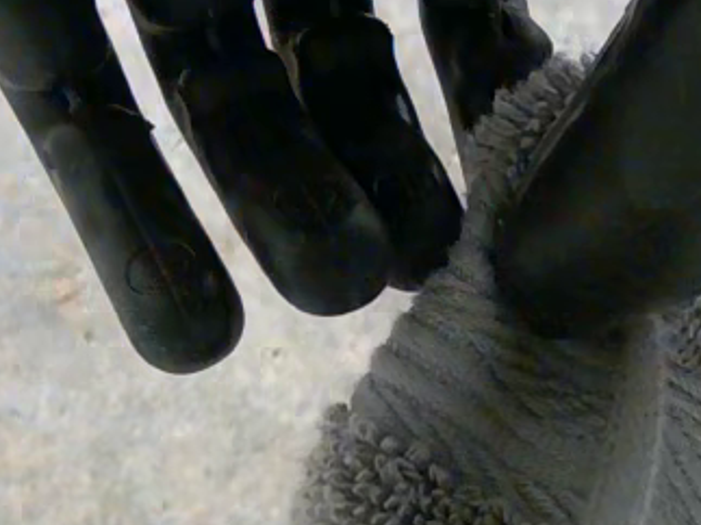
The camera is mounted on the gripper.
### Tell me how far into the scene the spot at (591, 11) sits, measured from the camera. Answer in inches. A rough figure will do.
29 in

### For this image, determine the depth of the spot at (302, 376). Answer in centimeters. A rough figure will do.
61 cm

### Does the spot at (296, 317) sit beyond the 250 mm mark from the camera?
Yes

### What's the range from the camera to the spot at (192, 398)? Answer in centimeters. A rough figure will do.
58 cm

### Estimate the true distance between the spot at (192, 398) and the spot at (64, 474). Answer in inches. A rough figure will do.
4 in

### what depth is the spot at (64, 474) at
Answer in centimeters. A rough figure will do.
55 cm

